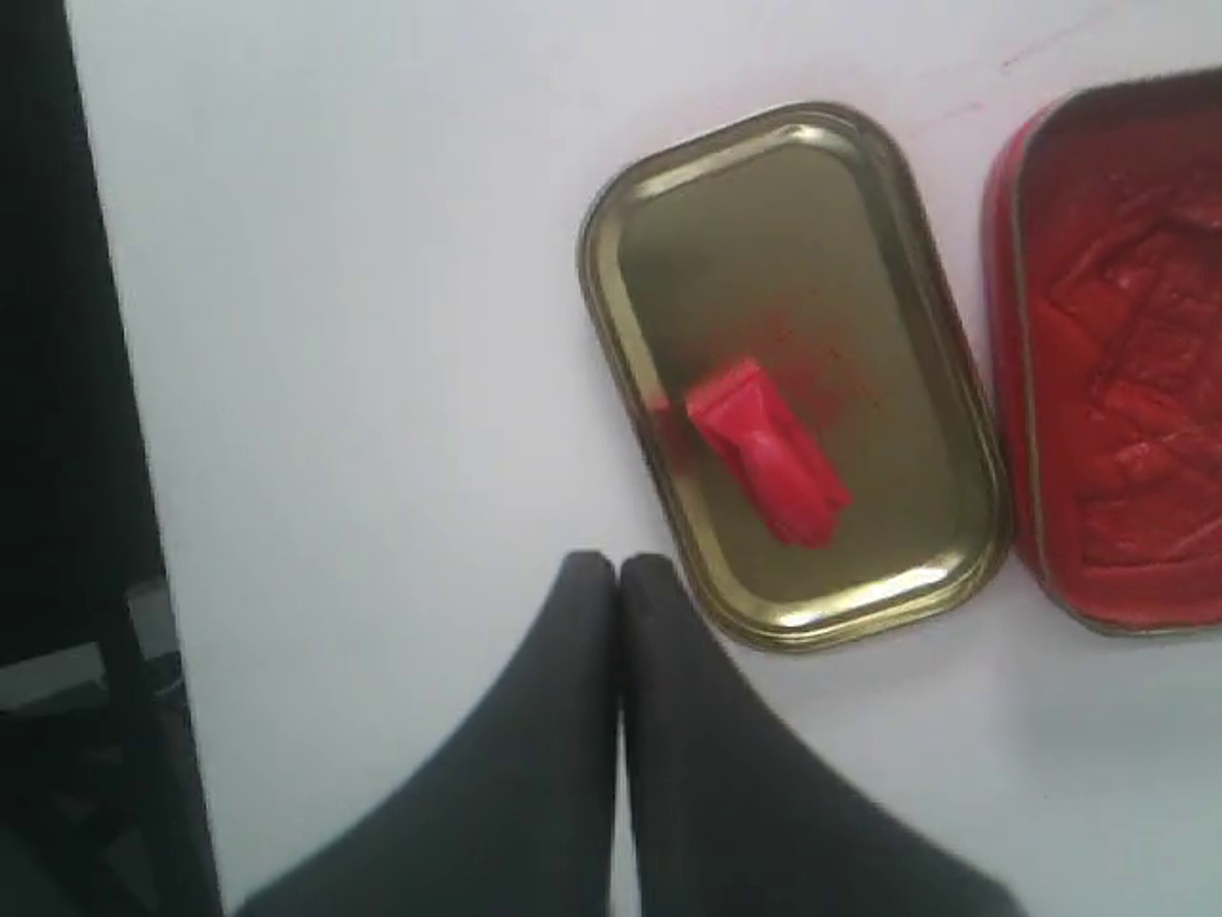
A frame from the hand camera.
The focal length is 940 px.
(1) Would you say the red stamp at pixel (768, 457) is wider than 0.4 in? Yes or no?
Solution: yes
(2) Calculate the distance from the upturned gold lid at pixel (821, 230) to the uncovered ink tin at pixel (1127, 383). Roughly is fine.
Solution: 3 in
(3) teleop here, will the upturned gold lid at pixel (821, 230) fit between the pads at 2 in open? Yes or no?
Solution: no
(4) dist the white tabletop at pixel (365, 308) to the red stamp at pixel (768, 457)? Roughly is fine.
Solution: 5 in
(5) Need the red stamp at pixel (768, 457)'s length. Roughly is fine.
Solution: 2 in
